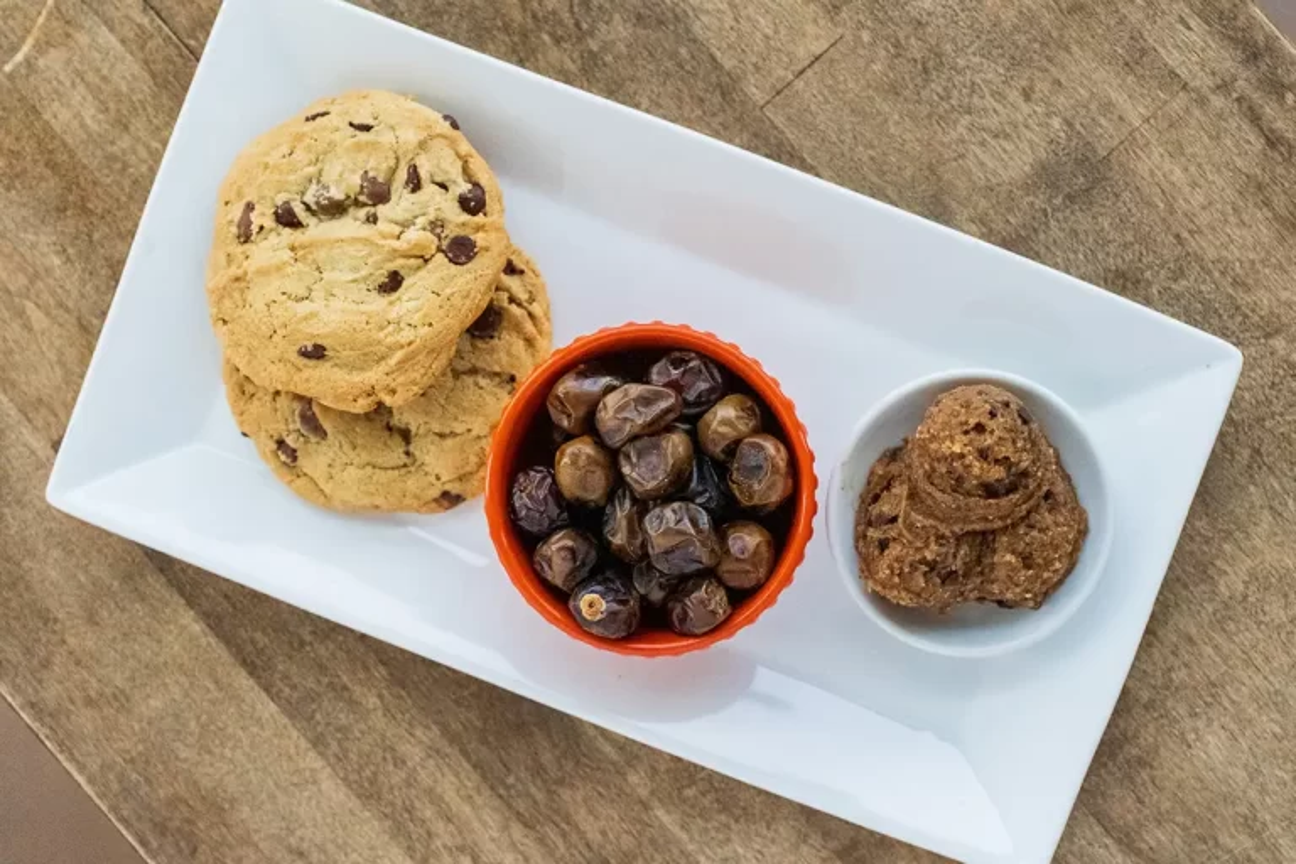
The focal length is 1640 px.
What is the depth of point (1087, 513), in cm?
46.0
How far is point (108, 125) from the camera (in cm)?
50.8
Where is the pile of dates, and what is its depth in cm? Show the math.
Location: (652, 496)
Edge pixels: (638, 628), (672, 351)
Size in the image = √((672 − 638)² + (628 − 351)²) = 279 px
Real size ≈ 7.2 cm
Distance from the camera = focal length × real size ÷ size in the image = 1640 × 7.2 ÷ 279 = 42.3 cm
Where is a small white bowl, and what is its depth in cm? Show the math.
Location: (969, 616)
Edge pixels: (898, 390), (1033, 643)
Size in the image = √((1033 − 898)² + (643 − 390)²) = 287 px
Real size ≈ 8.1 cm
Distance from the camera = focal length × real size ÷ size in the image = 1640 × 8.1 ÷ 287 = 46.3 cm
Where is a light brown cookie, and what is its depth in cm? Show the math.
Location: (415, 429)
Edge pixels: (284, 480), (550, 334)
Size in the image = √((550 − 284)² + (480 − 334)²) = 303 px
Real size ≈ 8.8 cm
Distance from the camera = focal length × real size ÷ size in the image = 1640 × 8.8 ÷ 303 = 47.6 cm
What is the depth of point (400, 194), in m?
0.457
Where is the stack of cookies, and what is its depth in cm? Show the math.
Location: (370, 304)
Edge pixels: (346, 95), (397, 510)
Size in the image = √((397 − 346)² + (510 − 95)²) = 418 px
Real size ≈ 11.7 cm
Distance from the camera = focal length × real size ÷ size in the image = 1640 × 11.7 ÷ 418 = 45.9 cm
